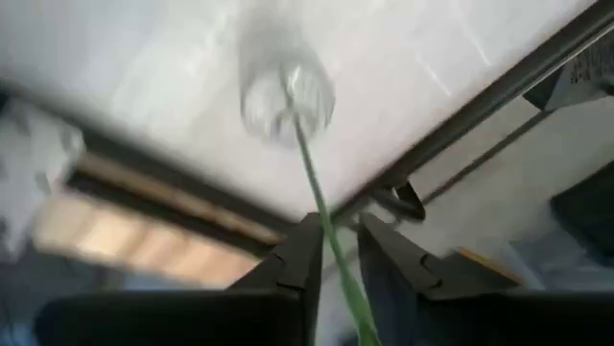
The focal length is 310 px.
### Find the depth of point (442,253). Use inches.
Roughly 92.9 inches from the viewpoint.

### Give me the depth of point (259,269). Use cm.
6.5 centimeters.

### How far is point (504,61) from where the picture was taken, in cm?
30.8 centimeters.

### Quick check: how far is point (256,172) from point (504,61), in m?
That's roughly 0.278 meters.

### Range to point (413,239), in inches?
That's 84.0 inches.

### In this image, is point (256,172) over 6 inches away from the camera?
Yes

